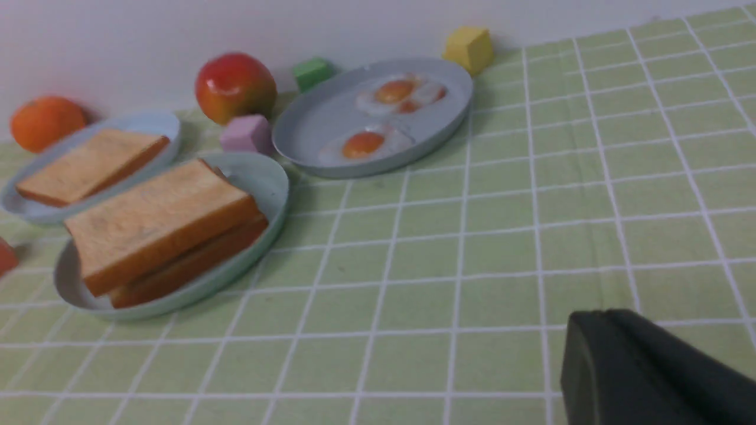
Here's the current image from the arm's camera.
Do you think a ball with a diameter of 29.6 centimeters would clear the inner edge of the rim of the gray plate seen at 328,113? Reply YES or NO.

NO

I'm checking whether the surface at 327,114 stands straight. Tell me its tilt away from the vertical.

87 deg

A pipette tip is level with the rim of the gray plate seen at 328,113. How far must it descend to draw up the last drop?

1.6 centimeters

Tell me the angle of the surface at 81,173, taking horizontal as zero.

1 deg

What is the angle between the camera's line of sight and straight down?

52 deg

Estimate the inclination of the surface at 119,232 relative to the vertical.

83 deg

